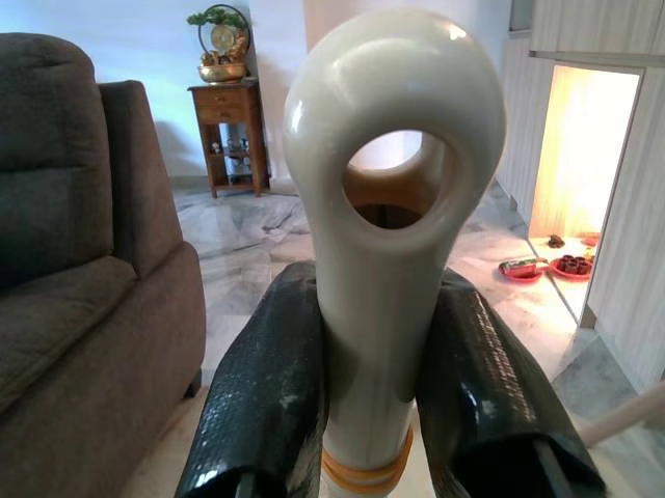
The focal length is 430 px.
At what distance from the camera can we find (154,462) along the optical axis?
1017 millimetres

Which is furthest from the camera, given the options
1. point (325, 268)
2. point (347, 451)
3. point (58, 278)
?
point (58, 278)

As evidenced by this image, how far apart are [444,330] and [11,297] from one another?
89.7 centimetres

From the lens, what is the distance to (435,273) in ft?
0.21

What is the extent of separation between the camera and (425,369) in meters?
0.07

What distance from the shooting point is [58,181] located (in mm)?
790

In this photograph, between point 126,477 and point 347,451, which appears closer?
point 347,451

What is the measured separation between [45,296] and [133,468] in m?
0.40

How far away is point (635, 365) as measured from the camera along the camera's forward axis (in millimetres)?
1073

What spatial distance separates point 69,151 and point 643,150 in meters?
1.31

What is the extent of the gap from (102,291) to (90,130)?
31.0 cm

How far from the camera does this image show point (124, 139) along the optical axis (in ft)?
2.84

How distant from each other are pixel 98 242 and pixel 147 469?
568mm

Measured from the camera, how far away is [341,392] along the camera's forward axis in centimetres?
8.2

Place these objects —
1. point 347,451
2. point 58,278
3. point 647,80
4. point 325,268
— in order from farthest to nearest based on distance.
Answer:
1. point 647,80
2. point 58,278
3. point 347,451
4. point 325,268

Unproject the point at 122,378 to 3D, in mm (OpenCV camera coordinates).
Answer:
(-415, 252, 797)

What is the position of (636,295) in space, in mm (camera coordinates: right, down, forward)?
(750, 126, 1077)

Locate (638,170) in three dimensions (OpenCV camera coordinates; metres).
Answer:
(0.769, -0.194, 1.098)

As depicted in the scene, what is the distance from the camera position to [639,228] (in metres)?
1.07

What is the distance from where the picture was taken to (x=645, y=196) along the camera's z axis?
1.05 metres

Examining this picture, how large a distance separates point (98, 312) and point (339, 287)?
84.2 centimetres

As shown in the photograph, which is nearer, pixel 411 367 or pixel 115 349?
pixel 411 367

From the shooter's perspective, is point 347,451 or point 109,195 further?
point 109,195
